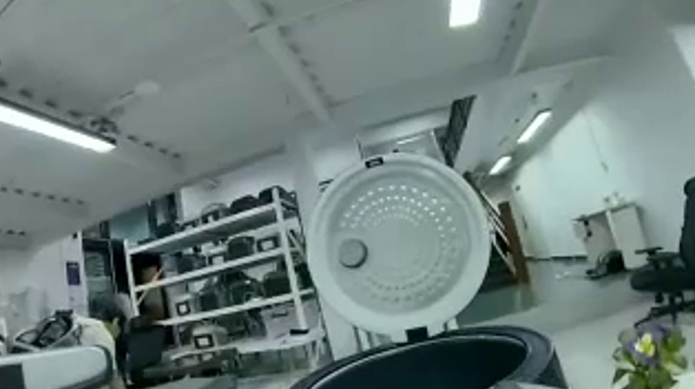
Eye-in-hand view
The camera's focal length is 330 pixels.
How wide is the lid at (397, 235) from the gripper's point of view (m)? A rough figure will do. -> Something like 0.26 metres.
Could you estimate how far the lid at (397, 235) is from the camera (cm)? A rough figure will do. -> Roughly 48 centimetres from the viewpoint.
